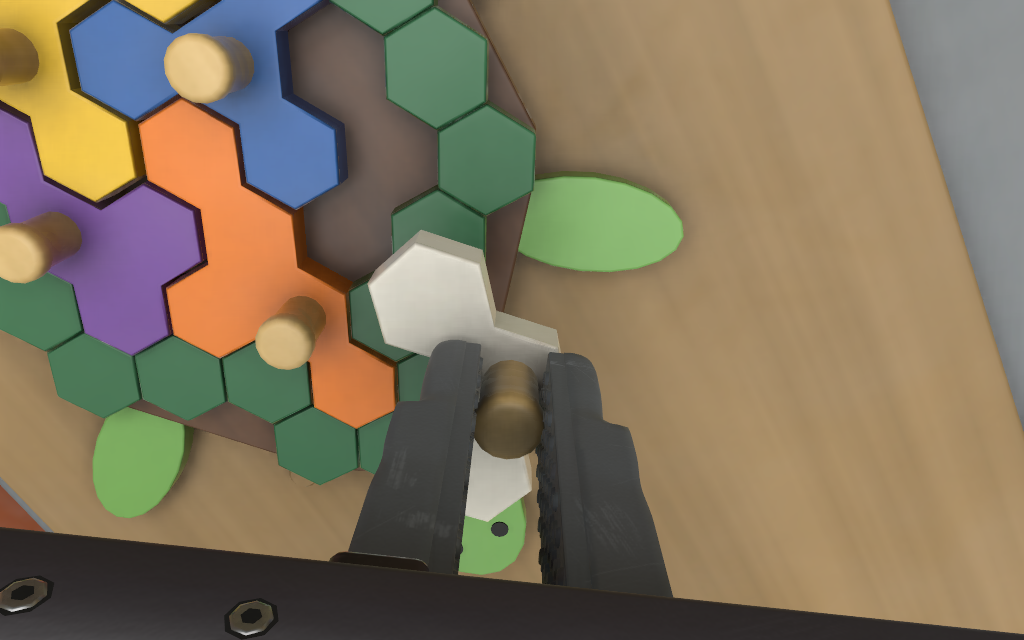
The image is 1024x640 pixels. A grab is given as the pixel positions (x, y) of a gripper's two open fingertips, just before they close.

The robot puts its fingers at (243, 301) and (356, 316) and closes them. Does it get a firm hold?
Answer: Yes

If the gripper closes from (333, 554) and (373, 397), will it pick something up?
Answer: No

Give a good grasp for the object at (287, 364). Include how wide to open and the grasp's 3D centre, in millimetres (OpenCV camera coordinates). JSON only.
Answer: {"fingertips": [[242, 283], [357, 354]], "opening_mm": 37, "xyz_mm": [-59, 0, 201]}

